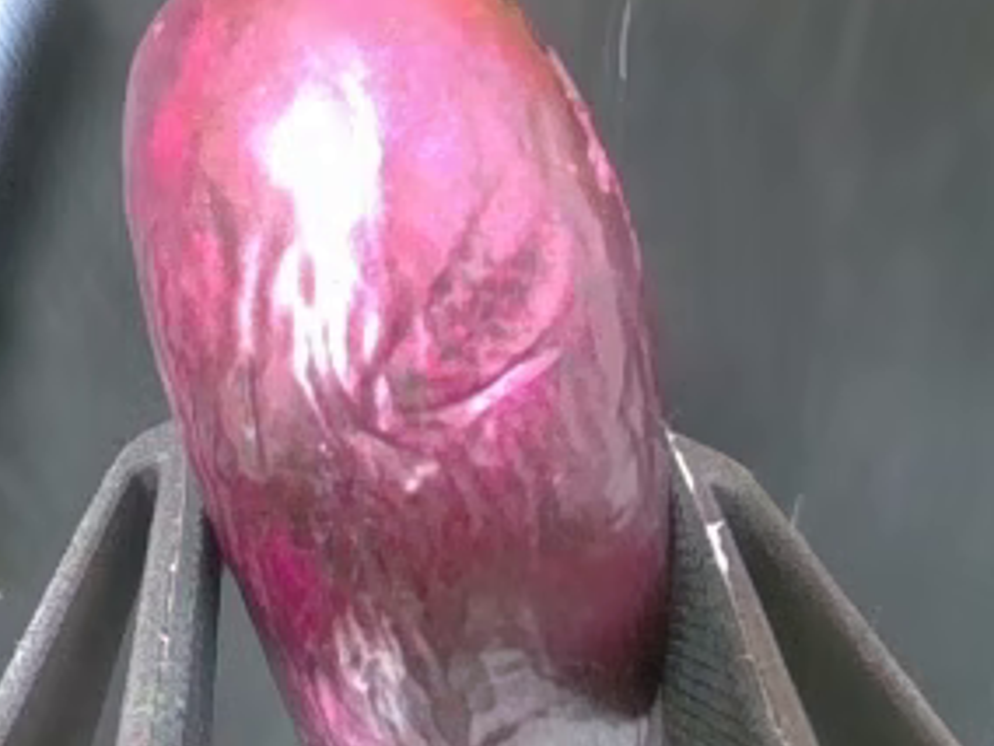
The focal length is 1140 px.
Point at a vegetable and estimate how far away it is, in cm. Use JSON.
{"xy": [404, 544], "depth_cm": 9.7}
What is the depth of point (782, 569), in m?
0.106
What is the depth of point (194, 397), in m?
0.097
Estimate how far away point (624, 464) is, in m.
0.101
